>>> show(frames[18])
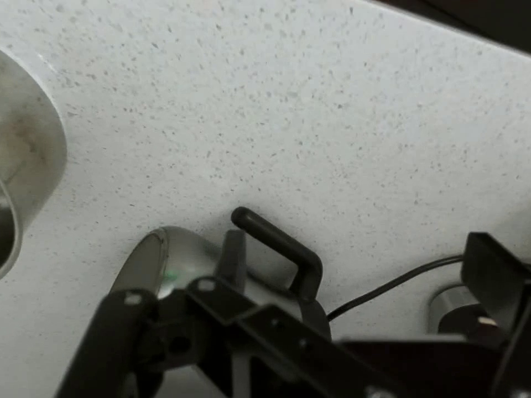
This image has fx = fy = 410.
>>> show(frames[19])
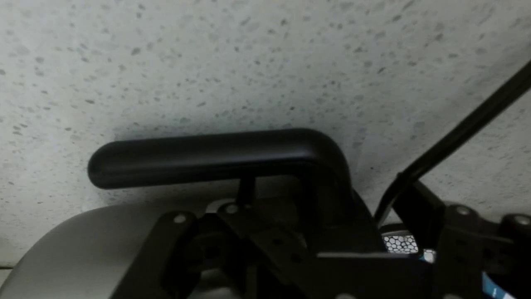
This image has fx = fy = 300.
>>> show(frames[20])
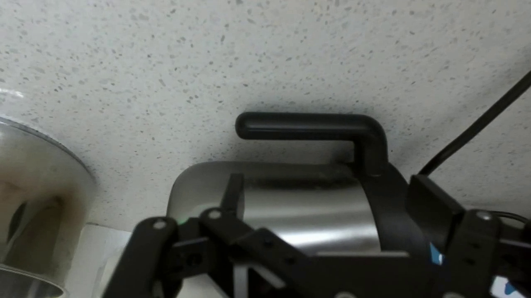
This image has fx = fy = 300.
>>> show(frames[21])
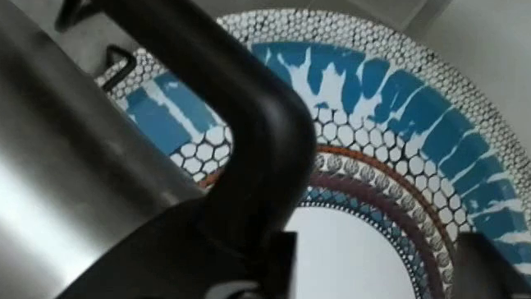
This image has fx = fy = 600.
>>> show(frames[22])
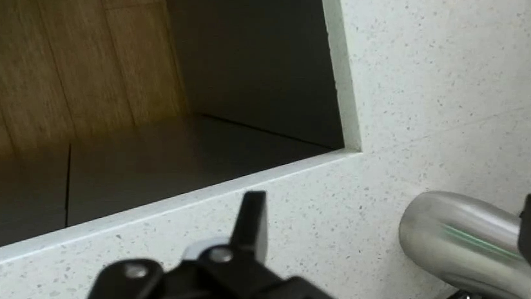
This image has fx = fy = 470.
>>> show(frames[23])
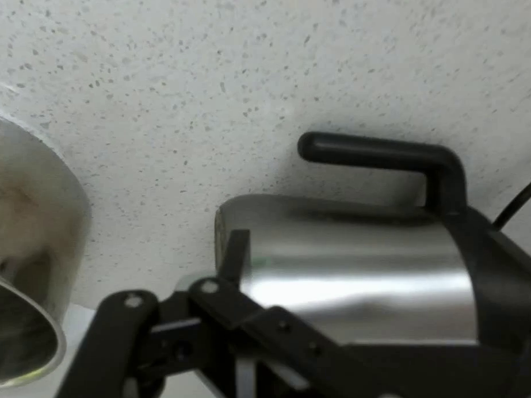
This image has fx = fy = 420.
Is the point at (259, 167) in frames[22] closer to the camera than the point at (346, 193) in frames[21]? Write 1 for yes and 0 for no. 0
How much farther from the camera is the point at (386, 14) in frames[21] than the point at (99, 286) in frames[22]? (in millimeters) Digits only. 461
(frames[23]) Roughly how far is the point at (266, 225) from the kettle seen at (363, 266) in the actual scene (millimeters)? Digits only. 58
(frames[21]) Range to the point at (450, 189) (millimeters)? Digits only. 395
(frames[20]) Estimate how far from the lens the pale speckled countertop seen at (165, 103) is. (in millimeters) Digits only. 225
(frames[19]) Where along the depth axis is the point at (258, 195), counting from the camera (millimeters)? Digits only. 194
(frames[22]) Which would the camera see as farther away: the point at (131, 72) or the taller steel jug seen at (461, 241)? point at (131, 72)
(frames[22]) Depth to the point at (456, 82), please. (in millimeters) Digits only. 477
